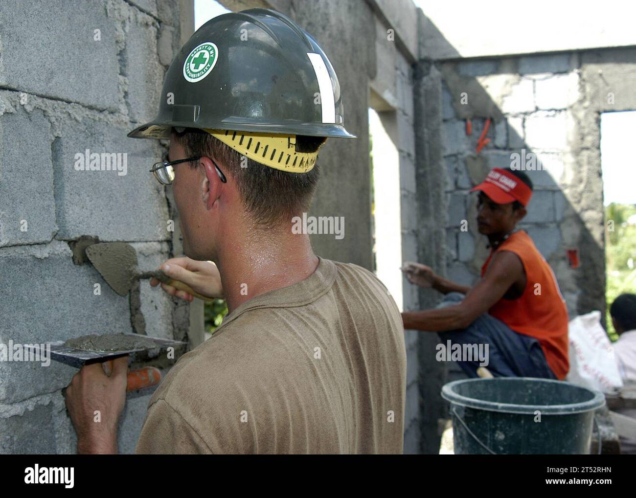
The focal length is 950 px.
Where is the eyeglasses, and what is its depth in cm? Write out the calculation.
Location: (169, 170)
Edges: (150, 170), (219, 169)
Size in the image = sqrt((219 - 150)**2 + (170 - 169)**2) = 69 px
Physical size ~ 10.7 cm
Depth = focal length * physical size / size in the image = 950 * 10.7 / 69 = 147.3 cm
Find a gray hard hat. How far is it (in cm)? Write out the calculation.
Location: (250, 80)
Edges: (164, 82), (336, 79)
Size in the image = sqrt((336 - 164)**2 + (82 - 79)**2) = 172 px
Physical size ~ 25.1 cm
Depth = focal length * physical size / size in the image = 950 * 25.1 / 172 = 138.6 cm
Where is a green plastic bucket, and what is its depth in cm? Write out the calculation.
Location: (520, 415)
Edges: (450, 411), (593, 419)
Size in the image = sqrt((593 - 450)**2 + (419 - 411)**2) = 143 px
Physical size ~ 32.8 cm
Depth = focal length * physical size / size in the image = 950 * 32.8 / 143 = 217.9 cm
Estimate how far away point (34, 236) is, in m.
1.47
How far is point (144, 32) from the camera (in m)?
1.70
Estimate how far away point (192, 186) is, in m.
1.41
